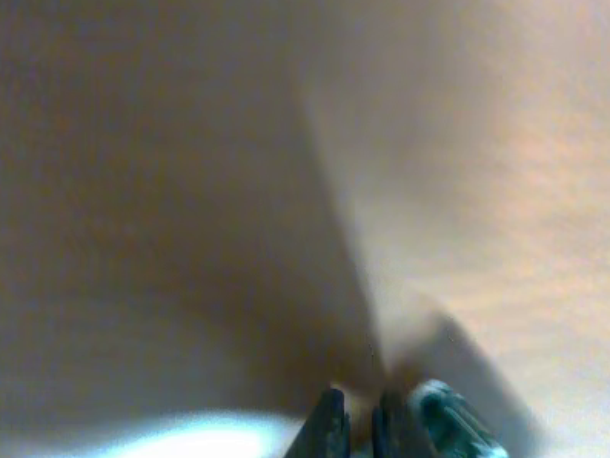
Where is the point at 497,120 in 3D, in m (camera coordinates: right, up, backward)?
(0.039, 0.022, -0.097)

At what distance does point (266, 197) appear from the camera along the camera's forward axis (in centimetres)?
8.5

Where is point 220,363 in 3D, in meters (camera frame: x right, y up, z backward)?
(-0.015, -0.024, -0.092)

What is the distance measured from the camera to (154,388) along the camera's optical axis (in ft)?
0.291

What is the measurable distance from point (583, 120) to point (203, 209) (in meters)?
0.083

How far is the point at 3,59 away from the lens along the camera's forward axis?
6.8 centimetres

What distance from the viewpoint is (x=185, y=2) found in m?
0.073

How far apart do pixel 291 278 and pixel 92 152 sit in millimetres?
38

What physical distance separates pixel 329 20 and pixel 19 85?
0.045 metres

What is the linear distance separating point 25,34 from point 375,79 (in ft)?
0.167

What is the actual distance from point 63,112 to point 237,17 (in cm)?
2.8

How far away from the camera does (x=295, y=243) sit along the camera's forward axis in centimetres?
9.0

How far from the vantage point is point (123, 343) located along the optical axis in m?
0.085

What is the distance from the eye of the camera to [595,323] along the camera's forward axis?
0.416 ft

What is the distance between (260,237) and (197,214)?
1.1cm

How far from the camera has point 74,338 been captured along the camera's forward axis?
0.268ft

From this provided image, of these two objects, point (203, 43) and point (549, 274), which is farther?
point (549, 274)

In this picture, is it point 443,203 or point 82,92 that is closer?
point 82,92

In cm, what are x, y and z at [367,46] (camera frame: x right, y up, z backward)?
(1.1, 3.0, -8.4)

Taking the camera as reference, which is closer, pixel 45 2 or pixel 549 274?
pixel 45 2

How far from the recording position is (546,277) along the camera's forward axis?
0.115 meters
